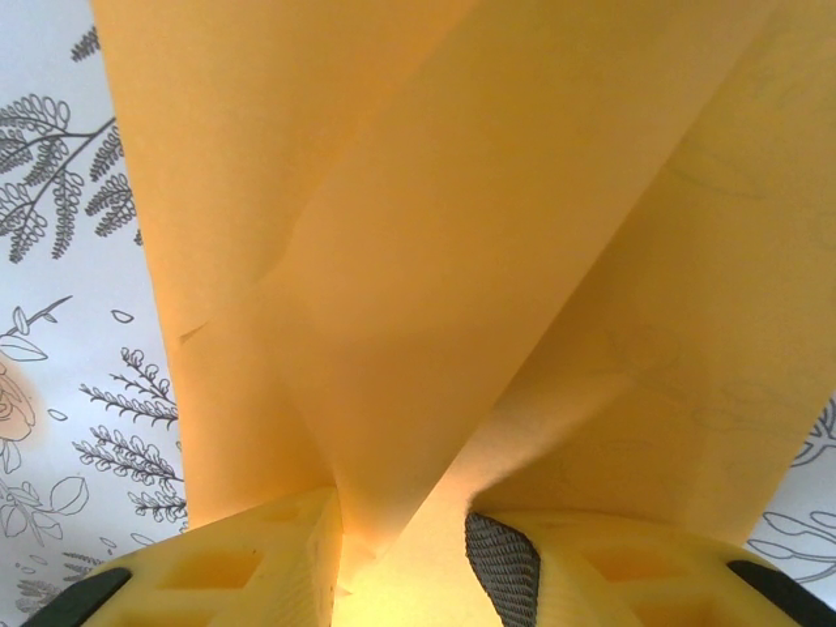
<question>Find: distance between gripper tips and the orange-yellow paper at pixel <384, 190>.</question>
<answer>59 millimetres</answer>
